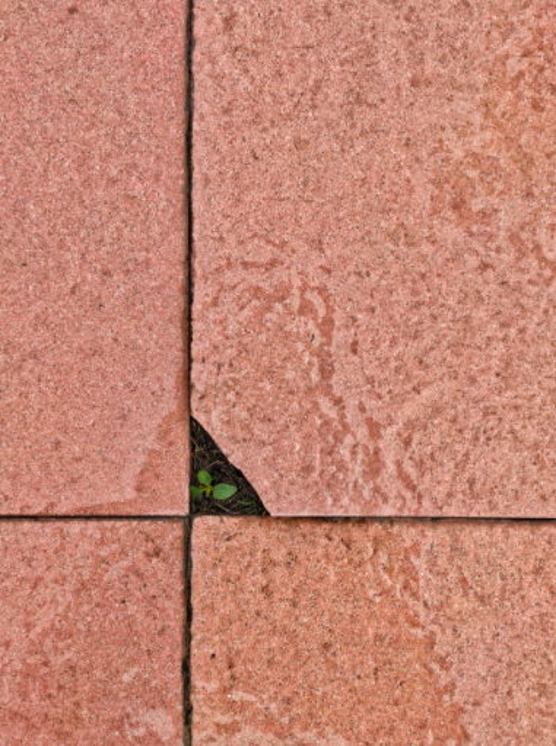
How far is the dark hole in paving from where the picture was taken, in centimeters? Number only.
58

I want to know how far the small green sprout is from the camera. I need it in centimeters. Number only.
57

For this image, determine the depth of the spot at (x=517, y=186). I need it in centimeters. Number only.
58

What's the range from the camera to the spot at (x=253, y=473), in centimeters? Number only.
57

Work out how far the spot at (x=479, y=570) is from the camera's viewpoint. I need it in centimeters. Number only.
57

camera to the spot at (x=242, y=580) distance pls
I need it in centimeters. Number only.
57

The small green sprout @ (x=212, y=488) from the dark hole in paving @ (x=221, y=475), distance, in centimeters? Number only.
1

